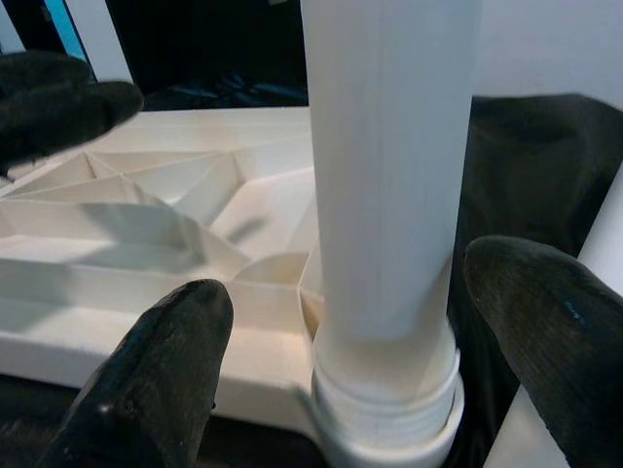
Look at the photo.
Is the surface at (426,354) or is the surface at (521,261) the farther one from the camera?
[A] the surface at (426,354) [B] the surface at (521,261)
A

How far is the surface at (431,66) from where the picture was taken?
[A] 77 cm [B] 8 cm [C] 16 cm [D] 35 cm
B

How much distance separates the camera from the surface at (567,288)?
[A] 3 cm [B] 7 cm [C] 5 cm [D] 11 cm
B

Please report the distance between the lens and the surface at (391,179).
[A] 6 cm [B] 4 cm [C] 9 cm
C

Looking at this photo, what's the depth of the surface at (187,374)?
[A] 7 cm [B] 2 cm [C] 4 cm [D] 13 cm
A

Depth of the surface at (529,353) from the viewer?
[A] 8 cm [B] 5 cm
A

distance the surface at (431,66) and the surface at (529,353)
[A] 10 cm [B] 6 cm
B

